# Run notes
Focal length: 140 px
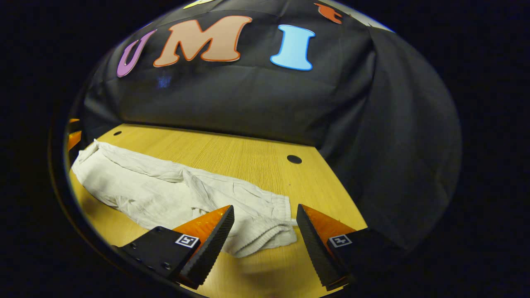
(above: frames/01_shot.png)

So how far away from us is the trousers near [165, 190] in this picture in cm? Approximately 19.6 centimetres.
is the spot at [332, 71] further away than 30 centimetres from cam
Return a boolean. True
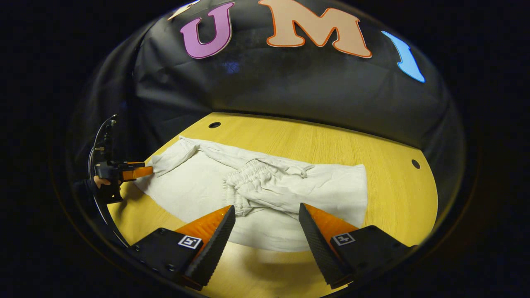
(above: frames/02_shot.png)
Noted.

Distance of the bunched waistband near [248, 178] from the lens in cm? Approximately 23.2 centimetres.
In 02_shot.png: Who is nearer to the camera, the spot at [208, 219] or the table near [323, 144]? The spot at [208, 219].
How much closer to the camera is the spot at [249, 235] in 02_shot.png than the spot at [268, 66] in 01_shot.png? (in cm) 18.9 centimetres.
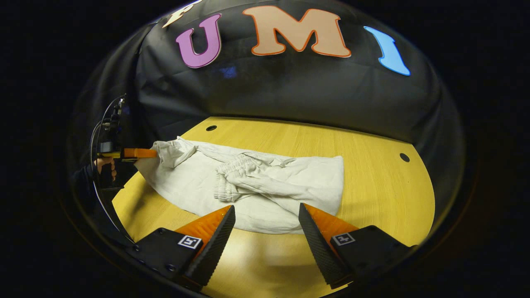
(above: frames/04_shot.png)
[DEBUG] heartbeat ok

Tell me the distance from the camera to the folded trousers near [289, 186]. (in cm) Approximately 22.9 centimetres.
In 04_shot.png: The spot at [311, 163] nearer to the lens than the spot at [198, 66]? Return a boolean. True
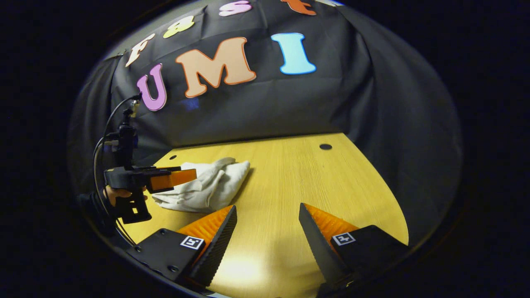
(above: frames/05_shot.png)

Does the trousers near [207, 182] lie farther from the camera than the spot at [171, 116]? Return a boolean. False
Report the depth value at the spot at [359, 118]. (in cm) Approximately 53.8 centimetres.
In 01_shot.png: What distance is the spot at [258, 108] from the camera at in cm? Approximately 47.0 centimetres.
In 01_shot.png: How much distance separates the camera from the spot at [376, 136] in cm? Approximately 46.8 centimetres.
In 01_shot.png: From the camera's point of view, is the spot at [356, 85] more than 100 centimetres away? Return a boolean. False
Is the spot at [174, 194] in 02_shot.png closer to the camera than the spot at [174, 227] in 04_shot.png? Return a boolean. False
